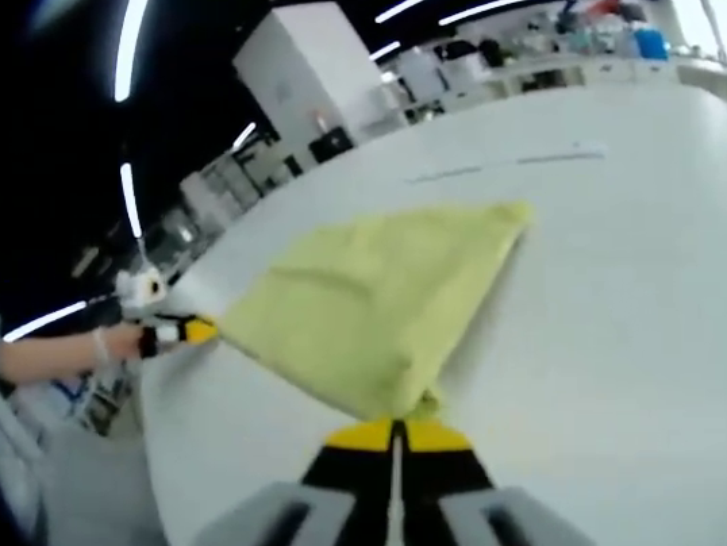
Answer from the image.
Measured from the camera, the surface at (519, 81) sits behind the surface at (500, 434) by 3120 mm.
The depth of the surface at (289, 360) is 234 mm.
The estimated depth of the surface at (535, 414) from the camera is 104 mm.
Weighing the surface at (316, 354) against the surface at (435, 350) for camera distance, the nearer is the surface at (435, 350).
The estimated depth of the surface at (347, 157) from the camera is 1066 mm.
